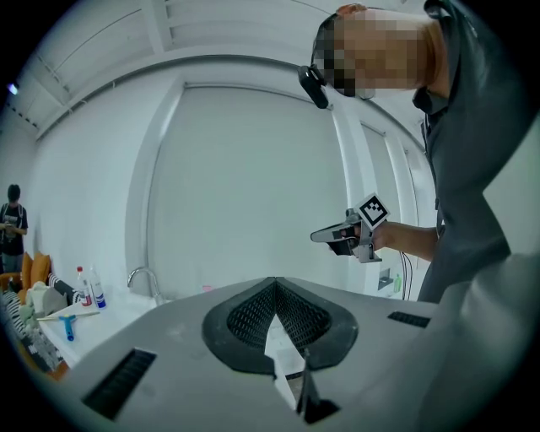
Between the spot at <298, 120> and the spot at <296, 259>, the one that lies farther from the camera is the spot at <298, 120>.
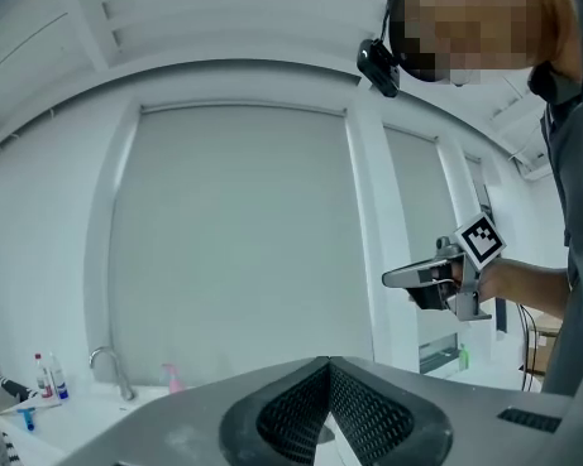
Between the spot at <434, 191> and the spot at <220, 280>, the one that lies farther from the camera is the spot at <434, 191>.
